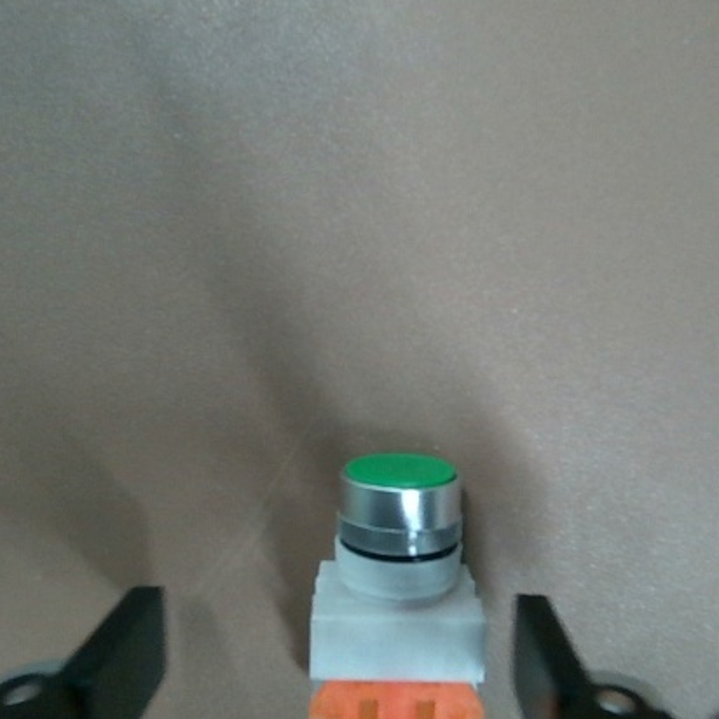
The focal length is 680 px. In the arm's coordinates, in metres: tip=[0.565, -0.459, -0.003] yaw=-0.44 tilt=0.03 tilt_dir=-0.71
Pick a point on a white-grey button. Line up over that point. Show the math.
White-grey button: pixel (398, 594)
Going straight down, the gripper lands at: (340, 640)
Gap right in the image ≈ 0.013 m
Gap up in the image ≈ 0.025 m
Image right, in the arm's axes = (cos(yaw), sin(yaw)) = (cos(-0.44), sin(-0.44)) = (0.905, -0.426)
Image up, in the arm's axes = (-sin(yaw), cos(yaw)) = (0.426, 0.905)
Move = gap right × image right + gap up × image up = 0.013 × (0.905, -0.426) + 0.025 × (0.426, 0.905) = (0.022, 0.017) m
Target = tip + move = (0.565, -0.459) + (0.022, 0.017) = (0.587, -0.442) m
Distance to move = √(0.022² + 0.017²) = 0.028 m
Already lined up (within 0.02 m)? 0.028 ≥ 0.02, so no
